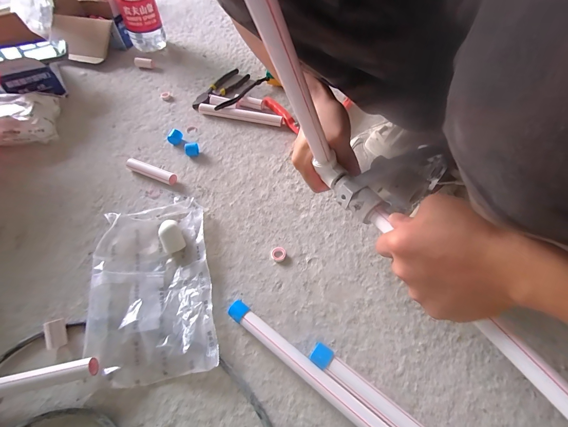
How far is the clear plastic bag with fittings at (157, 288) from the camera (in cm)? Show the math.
Edge pixels: (150, 208), (150, 384)
Real size ~ 23.9 cm
Apparent size = 384 - 208 = 176 px
Focal length ~ 290 px
Depth = focal length * real size / apparent size = 290 * 23.9 / 176 = 39.4 cm
